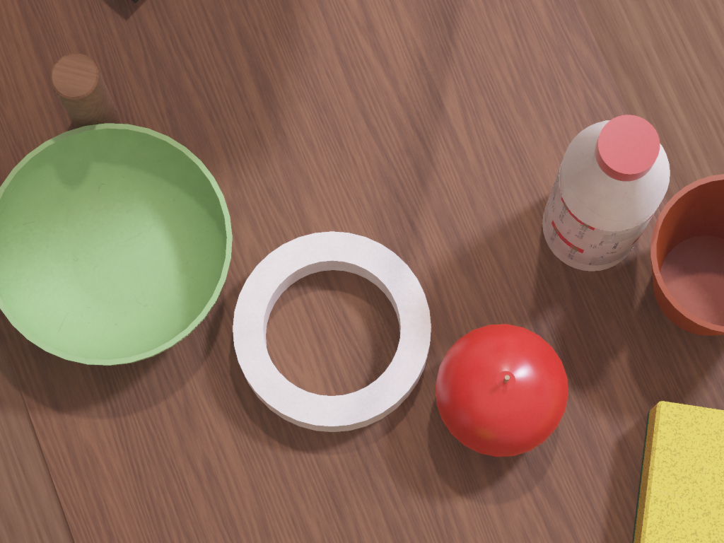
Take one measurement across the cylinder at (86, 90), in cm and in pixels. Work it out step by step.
Real span ≈ 2.5 cm
Opposite edges: (61, 103), (104, 83)
Apparent span = √((104 − 61)² + (103 − 83)²) = 47 px
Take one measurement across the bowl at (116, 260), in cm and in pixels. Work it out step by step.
Real span ≈ 13.5 cm
Opposite edges: (116, 124), (116, 364)
Apparent span = 364 − 124 = 240 px
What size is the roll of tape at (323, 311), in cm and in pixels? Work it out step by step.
Real span ≈ 11.1 cm
Opposite edges: (291, 240), (374, 421)
Apparent span = √((374 − 291)² + (421 − 240)²) = 199 px
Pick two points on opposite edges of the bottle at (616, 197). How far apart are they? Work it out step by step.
Real span ≈ 5.3 cm
Opposite edges: (559, 169), (652, 215)
Apparent span = √((652 − 559)² + (215 − 169)²) = 104 px
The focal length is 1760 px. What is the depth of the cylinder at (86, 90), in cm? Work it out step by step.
Distance from the camera = focal length × real span / apparent span = 1760 × 2.5 / 47 = 93.6 cm
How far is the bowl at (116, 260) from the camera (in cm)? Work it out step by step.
Distance from the camera = focal length × real span / apparent span = 1760 × 13.5 / 240 = 99.0 cm
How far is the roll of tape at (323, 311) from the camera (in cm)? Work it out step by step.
Distance from the camera = focal length × real span / apparent span = 1760 × 11.1 / 199 = 98.2 cm
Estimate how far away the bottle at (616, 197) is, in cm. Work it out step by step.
Distance from the camera = focal length × real span / apparent span = 1760 × 5.3 / 104 = 89.7 cm
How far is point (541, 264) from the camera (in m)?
1.001
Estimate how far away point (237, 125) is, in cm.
102.1
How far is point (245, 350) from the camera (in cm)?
96.7
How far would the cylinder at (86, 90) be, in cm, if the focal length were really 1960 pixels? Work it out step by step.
Distance from the camera = focal length × real span / apparent span = 1960 × 2.5 / 47 = 104.3 cm
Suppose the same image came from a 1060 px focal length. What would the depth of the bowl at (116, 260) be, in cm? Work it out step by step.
Distance from the camera = focal length × real span / apparent span = 1060 × 13.5 / 240 = 59.6 cm
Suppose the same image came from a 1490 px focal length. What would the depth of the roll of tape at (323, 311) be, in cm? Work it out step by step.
Distance from the camera = focal length × real span / apparent span = 1490 × 11.1 / 199 = 83.1 cm
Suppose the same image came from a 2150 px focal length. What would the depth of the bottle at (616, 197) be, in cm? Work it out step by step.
Distance from the camera = focal length × real span / apparent span = 2150 × 5.3 / 104 = 109.6 cm
